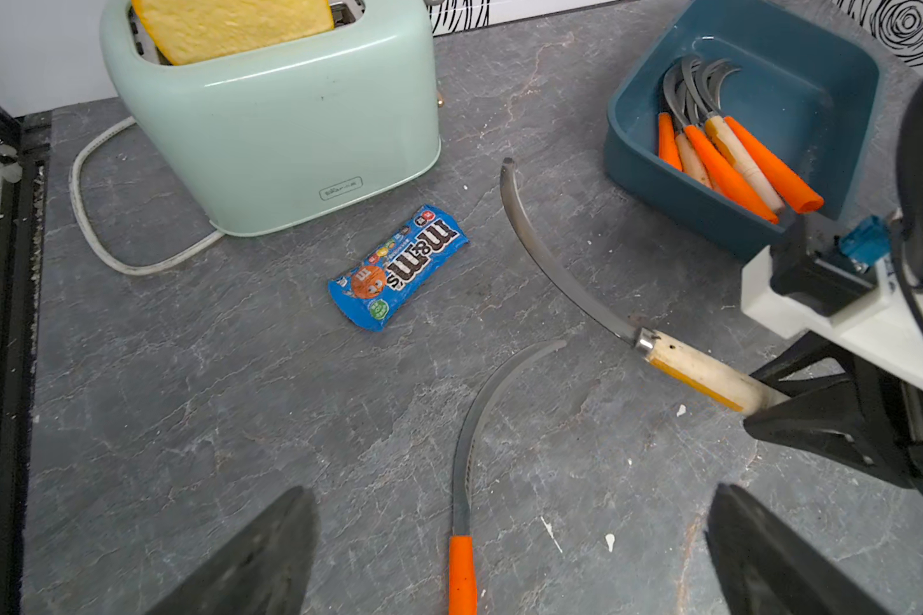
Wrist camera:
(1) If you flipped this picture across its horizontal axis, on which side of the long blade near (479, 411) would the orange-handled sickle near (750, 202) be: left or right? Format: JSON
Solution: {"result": "right"}
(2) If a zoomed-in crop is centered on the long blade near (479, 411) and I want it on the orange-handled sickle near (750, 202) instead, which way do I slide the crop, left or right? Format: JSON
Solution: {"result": "right"}
